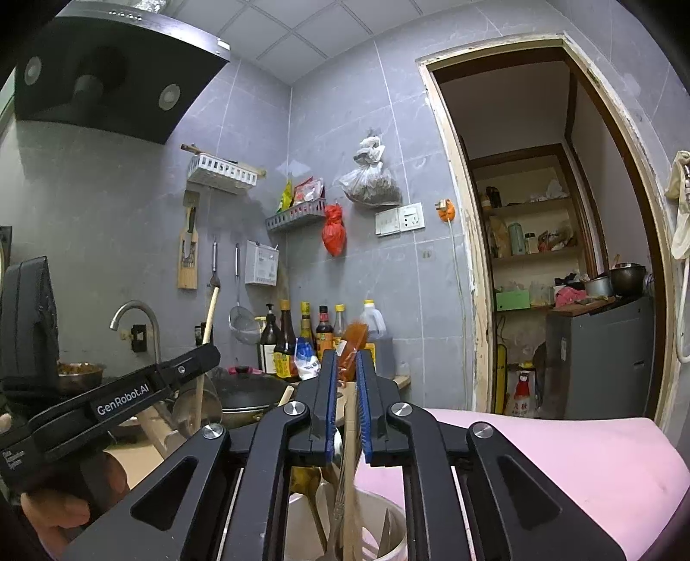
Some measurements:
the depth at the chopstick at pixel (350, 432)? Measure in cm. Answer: 11.7 centimeters
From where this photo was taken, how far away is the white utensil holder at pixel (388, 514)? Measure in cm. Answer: 8.6 centimeters
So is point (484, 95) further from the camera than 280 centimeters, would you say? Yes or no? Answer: No
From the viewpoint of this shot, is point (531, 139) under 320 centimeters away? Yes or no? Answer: Yes
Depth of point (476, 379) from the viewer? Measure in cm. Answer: 67.3 centimeters
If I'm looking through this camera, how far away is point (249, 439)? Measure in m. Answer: 0.067 meters
